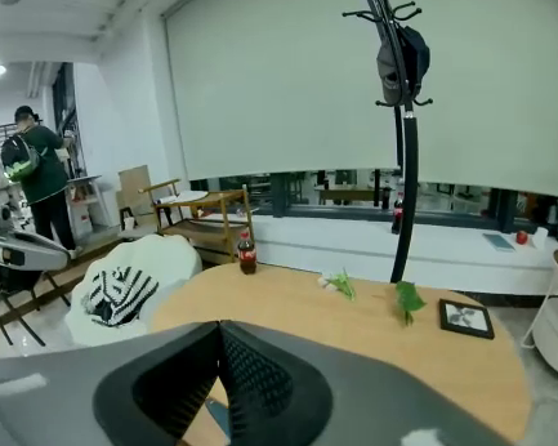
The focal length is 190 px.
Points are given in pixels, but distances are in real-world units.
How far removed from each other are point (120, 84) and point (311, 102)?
1.997 meters

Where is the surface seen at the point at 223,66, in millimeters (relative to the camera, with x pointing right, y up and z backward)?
(-350, 1214, -1225)

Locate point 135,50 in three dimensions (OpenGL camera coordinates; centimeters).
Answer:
(-124.1, 172.1, -116.5)

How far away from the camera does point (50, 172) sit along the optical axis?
958 mm

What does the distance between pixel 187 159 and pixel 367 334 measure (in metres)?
1.816

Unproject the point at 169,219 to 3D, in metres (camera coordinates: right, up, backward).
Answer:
(-0.853, 0.026, -1.367)

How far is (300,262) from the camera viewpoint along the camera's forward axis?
133.2cm

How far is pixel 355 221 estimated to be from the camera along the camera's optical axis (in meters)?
1.396

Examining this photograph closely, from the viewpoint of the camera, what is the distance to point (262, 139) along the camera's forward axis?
1350 mm

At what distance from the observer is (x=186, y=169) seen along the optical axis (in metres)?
1.674

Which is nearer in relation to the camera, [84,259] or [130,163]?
[84,259]

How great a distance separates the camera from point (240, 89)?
1259 mm

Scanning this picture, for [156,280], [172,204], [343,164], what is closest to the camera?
[156,280]

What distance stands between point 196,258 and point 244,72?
4.353 ft

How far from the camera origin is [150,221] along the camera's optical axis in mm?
1593

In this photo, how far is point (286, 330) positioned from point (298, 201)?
133.8cm

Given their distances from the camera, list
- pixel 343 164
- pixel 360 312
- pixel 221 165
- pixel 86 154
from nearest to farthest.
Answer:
pixel 360 312, pixel 343 164, pixel 221 165, pixel 86 154

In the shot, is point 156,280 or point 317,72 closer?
point 156,280

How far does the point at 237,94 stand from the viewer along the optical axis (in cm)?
127.9

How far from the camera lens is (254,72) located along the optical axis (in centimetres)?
118.3

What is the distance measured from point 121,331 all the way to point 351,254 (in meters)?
1.251

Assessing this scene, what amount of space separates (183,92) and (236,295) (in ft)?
5.808

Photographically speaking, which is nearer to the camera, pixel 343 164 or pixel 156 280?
pixel 156 280
